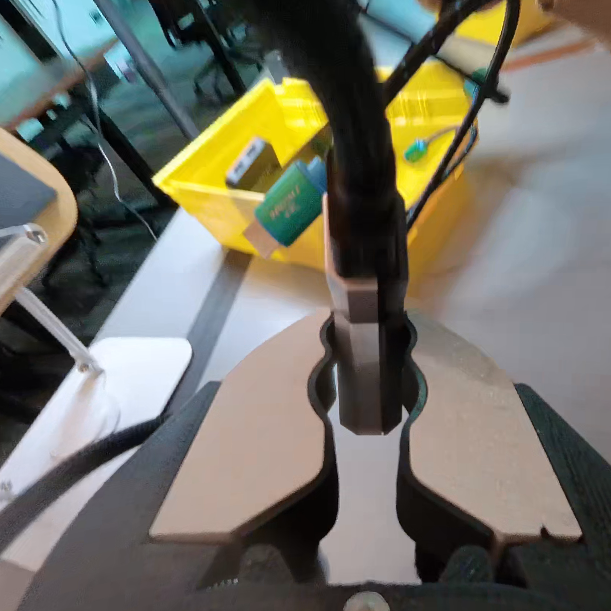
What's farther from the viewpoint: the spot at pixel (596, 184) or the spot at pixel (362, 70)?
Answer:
The spot at pixel (596, 184), by depth.
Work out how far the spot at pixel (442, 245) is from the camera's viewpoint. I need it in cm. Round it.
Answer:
39 centimetres or so.
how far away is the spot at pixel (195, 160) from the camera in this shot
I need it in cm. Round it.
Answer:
Close to 53 centimetres.
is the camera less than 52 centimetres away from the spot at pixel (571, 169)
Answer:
yep
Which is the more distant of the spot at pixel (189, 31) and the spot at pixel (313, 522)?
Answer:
The spot at pixel (189, 31).
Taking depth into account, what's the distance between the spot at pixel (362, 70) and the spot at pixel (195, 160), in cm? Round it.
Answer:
50 centimetres or so.
